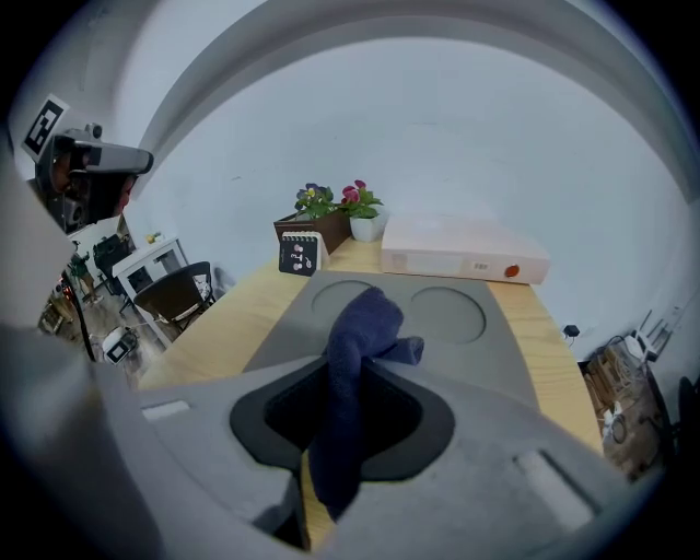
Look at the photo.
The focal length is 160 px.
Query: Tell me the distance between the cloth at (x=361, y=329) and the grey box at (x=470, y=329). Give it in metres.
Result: ~0.113m
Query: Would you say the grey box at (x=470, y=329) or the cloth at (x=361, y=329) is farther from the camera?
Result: The grey box
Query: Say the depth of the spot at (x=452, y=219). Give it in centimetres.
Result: ~37.3cm
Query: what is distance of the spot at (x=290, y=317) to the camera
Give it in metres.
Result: ~0.171m
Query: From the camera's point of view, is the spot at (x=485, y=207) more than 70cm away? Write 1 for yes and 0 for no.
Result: 0
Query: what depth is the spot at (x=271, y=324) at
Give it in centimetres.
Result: ~23.2cm
